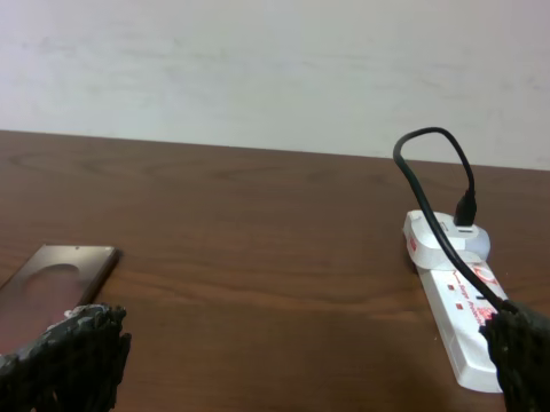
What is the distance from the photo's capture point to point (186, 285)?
352 millimetres

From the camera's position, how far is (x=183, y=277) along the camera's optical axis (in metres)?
0.36

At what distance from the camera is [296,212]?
0.46 m

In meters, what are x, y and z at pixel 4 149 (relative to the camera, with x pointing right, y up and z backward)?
(-0.434, 0.091, -0.622)

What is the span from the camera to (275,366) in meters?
0.28

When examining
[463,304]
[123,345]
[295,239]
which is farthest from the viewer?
[295,239]

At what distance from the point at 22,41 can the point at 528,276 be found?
0.74m

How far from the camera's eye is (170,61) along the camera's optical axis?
56.5 cm

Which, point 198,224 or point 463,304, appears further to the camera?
point 198,224

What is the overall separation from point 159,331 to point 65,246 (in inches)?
6.30

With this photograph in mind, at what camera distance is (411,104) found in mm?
557

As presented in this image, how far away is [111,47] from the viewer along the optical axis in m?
0.56

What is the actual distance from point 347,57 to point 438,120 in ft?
0.57

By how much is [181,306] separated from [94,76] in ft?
1.42

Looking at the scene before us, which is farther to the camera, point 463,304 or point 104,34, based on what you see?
point 104,34

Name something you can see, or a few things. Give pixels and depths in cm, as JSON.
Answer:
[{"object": "socket", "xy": [457, 309], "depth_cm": 29.3}, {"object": "black plug", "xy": [465, 212], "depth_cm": 32.4}]

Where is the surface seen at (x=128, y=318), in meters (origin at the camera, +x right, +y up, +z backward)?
(-0.121, -0.094, -0.319)

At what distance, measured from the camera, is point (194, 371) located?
0.902 ft
